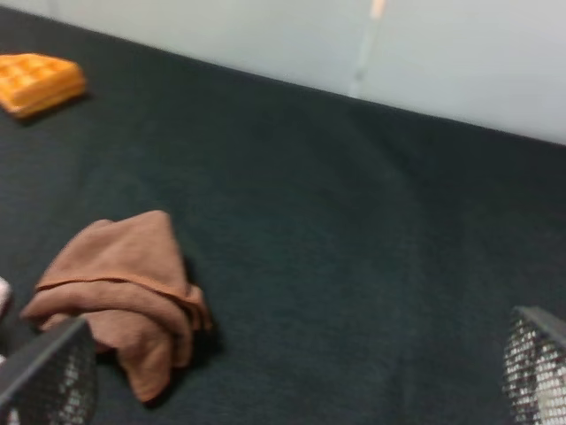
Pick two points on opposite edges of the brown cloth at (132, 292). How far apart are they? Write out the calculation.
True size ~ 12.6 cm
Opposite edges: (65, 245), (194, 336)
Size in the image = sqrt((194 - 65)**2 + (336 - 245)**2) = 158 px
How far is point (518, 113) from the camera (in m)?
0.652
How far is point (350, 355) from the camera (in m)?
0.423
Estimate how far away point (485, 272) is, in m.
0.497
